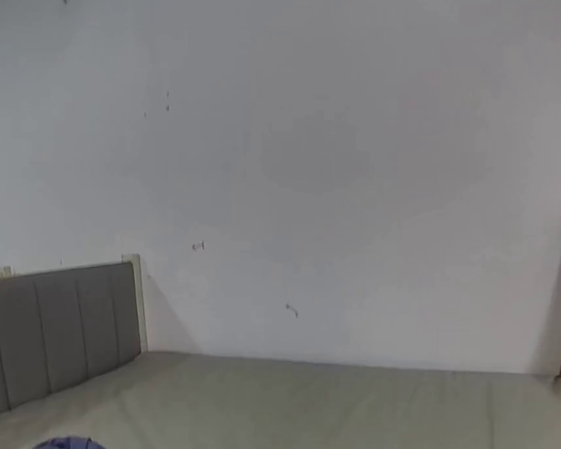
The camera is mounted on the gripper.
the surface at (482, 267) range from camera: 1060 millimetres.
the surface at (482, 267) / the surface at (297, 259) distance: 591 millimetres.
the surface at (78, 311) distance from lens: 985 millimetres.
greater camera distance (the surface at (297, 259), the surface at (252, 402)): The surface at (297, 259).
